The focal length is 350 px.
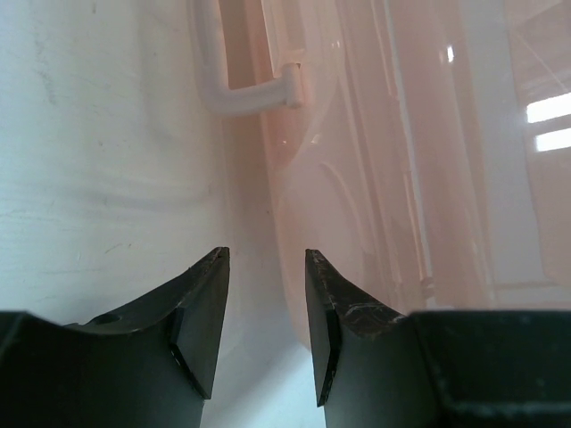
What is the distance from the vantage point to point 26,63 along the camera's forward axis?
14.8 cm

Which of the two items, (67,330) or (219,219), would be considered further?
(219,219)

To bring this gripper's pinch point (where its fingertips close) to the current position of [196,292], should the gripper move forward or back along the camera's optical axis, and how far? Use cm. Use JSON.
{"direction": "back", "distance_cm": 5.4}

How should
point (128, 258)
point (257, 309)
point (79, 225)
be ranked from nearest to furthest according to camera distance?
point (79, 225), point (128, 258), point (257, 309)

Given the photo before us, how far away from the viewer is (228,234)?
26.8cm

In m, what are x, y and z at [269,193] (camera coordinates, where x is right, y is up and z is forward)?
(-0.008, 0.023, 0.338)

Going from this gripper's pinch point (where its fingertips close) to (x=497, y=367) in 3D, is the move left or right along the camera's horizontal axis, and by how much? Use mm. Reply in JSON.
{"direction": "right", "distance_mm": 25}

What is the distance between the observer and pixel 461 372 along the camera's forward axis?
0.099 feet

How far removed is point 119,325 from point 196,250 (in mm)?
165

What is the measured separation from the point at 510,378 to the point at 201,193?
9.01 inches

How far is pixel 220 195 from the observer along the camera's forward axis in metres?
0.27

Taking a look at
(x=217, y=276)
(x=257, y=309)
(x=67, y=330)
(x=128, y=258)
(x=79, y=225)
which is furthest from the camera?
(x=257, y=309)

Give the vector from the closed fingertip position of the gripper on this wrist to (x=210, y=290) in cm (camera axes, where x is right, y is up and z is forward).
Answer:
(-1.6, -0.6, -4.2)

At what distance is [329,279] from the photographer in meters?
0.11

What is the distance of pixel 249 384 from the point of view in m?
0.27

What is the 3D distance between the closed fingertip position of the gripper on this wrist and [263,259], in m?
0.16

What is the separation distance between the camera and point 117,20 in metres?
0.20

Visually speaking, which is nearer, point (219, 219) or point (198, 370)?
point (198, 370)

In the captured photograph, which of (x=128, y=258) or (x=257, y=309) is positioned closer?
(x=128, y=258)

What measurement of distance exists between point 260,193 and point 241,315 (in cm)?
11.1

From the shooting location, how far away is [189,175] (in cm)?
23.6

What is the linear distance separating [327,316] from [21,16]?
0.18m

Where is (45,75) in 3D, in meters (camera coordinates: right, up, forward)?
(-0.104, 0.064, 0.155)

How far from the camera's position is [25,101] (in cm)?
14.6

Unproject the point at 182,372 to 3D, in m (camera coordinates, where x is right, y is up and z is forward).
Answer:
(-0.022, -0.036, 0.081)

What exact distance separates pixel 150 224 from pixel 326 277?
0.13m

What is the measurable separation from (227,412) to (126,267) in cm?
12.9
